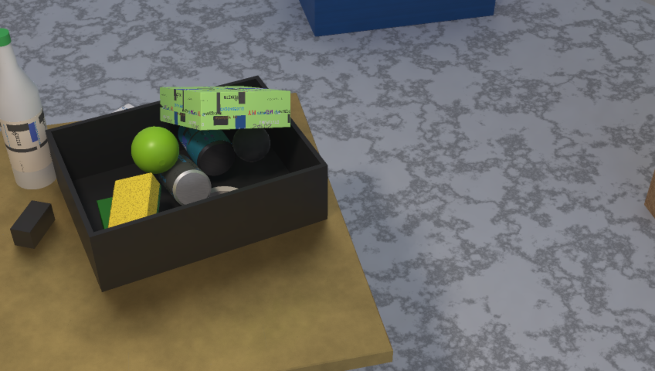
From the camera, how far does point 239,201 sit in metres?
1.463

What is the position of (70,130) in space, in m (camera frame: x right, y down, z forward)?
(-0.449, -0.097, 1.588)

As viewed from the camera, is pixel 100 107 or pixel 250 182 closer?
pixel 250 182

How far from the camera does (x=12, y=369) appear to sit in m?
1.329

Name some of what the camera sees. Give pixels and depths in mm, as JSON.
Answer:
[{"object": "box", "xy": [225, 107], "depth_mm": 1461}, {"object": "block", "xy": [32, 224], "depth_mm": 1511}]

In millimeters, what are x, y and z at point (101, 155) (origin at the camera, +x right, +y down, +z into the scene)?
(-410, -54, 1649)

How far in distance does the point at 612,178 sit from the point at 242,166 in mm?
1388

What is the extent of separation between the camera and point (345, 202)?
257.2cm

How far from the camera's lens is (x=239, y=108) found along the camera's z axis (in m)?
1.472

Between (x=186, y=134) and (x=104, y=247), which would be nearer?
(x=104, y=247)

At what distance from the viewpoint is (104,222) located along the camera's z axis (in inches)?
58.49

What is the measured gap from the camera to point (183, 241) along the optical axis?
4.791 ft

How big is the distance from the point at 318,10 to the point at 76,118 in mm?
921

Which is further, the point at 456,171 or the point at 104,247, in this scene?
the point at 456,171

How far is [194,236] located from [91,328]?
0.703ft

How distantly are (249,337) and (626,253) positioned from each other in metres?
1.388

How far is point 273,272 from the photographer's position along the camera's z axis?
148.2 cm

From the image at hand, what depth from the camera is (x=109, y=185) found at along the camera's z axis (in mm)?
1643
